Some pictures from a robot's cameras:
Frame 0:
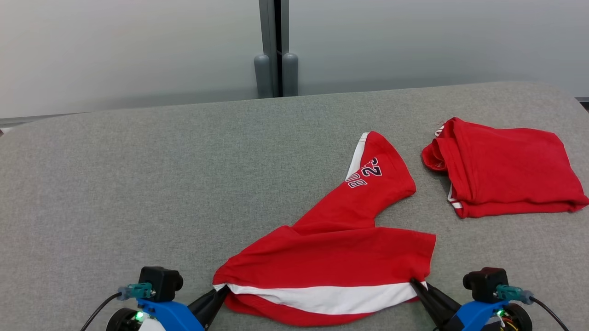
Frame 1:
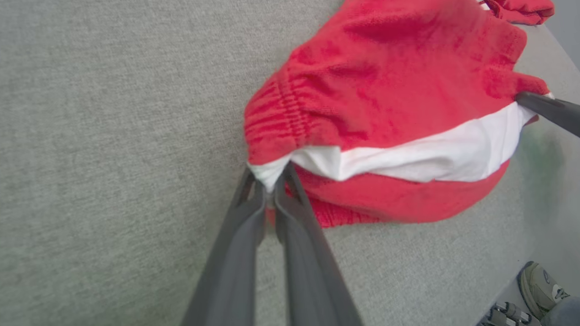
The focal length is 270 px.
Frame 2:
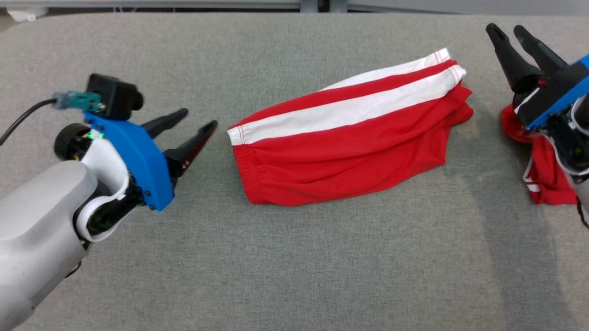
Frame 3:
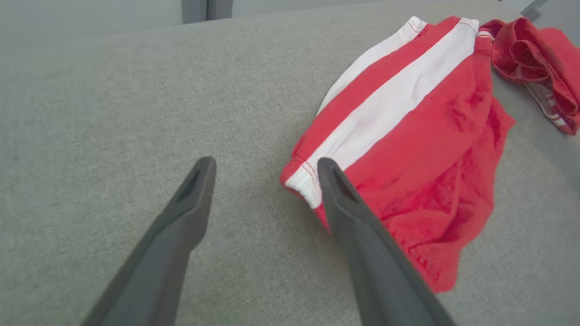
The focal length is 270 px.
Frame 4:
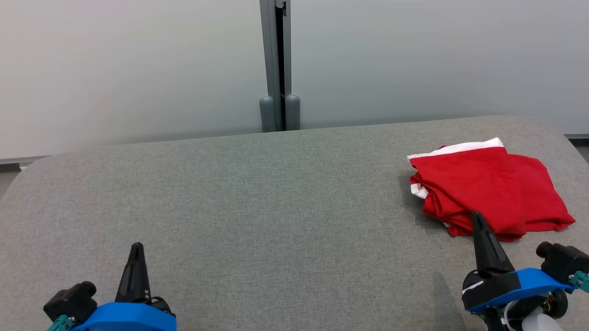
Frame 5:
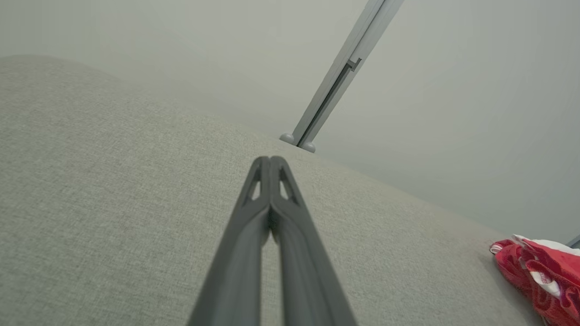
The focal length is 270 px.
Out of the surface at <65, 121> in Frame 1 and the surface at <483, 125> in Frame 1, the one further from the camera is the surface at <483, 125> in Frame 1.
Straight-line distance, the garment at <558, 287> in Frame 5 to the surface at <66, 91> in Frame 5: 64 centimetres.
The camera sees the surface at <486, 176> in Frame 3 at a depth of 24 centimetres.
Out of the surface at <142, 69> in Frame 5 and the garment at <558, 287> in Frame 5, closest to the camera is the garment at <558, 287> in Frame 5.
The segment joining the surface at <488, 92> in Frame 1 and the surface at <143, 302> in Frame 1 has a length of 27 centimetres.
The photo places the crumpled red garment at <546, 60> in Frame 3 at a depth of 33 centimetres.
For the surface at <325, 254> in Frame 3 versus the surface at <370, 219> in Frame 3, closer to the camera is the surface at <370, 219> in Frame 3.
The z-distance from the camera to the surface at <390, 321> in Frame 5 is 25 centimetres.
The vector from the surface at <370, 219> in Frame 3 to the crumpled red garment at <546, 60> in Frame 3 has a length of 42 centimetres.
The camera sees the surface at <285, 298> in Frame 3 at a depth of 17 centimetres.
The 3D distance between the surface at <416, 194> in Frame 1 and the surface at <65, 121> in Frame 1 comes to 17 centimetres.
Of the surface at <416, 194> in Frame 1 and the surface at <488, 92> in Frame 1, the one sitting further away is the surface at <488, 92> in Frame 1.
